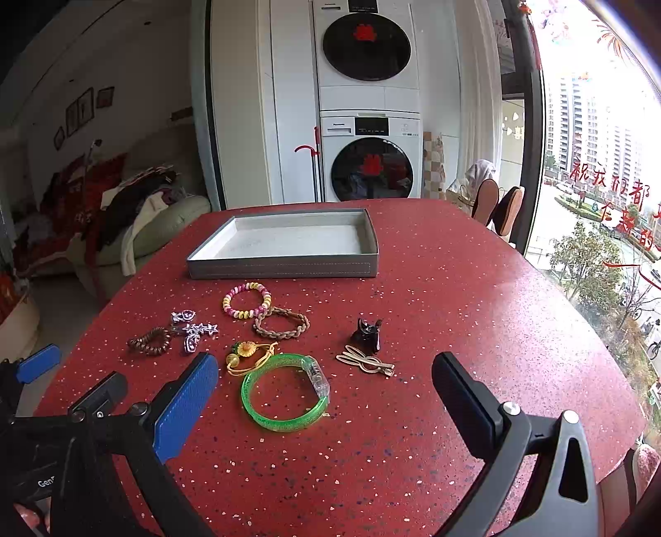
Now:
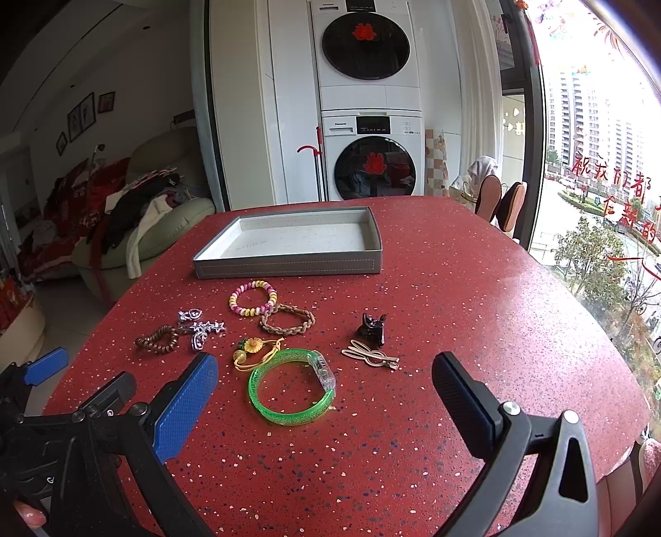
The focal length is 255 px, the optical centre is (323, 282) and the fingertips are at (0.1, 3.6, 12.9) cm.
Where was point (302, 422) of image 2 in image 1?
[295, 429]
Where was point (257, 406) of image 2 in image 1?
[250, 412]
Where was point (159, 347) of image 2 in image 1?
[151, 349]
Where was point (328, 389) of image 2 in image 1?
[322, 396]
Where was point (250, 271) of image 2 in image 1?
[244, 272]
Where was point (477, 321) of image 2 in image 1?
[473, 327]
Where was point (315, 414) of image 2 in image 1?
[308, 421]
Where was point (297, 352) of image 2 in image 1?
[291, 357]
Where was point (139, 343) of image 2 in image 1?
[131, 344]
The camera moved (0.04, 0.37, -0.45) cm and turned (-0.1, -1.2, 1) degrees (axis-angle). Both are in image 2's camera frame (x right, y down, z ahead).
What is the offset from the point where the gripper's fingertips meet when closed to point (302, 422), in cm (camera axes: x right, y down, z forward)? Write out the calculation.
In image 1: (295, 429)
Lens distortion: too large to triangulate
Estimated depth ≈ 17.3 cm
Right of the camera ≈ -1.6 cm
Down from the camera ≈ 10.7 cm
From the fingertips = (right, down, depth) − fingertips = (-1.6, 10.7, 17.3) − (0.1, 3.6, 12.9) = (-1.7, 7.1, 4.4) cm
Between the fingers? no
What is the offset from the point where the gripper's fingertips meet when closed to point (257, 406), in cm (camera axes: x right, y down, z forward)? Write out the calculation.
In image 1: (250, 412)
Lens distortion: too large to triangulate
Estimated depth ≈ 17.9 cm
Right of the camera ≈ -5.1 cm
Down from the camera ≈ 9.8 cm
From the fingertips = (right, down, depth) − fingertips = (-5.1, 9.8, 17.9) − (0.1, 3.6, 12.9) = (-5.2, 6.2, 5.0) cm
Between the fingers? no
